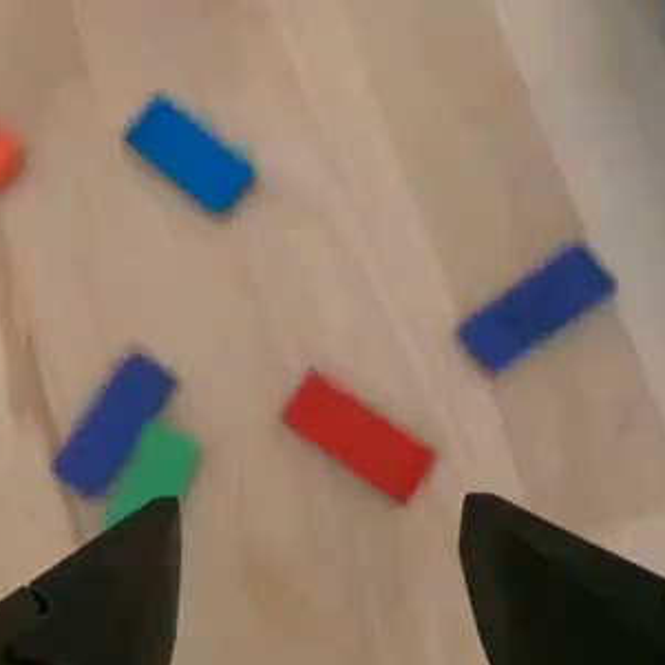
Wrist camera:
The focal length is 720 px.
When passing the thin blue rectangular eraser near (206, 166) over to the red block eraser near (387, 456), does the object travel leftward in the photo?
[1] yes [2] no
2
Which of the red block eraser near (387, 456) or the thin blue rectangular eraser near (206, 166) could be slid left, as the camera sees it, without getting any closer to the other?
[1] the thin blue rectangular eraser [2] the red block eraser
1
